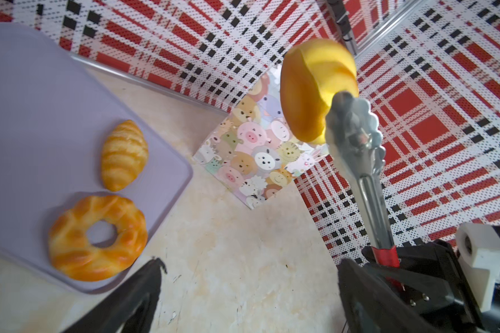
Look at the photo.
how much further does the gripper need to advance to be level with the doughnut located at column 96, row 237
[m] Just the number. 0.128
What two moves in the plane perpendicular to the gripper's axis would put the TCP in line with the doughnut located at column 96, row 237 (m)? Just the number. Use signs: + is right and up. (-0.207, -0.115)
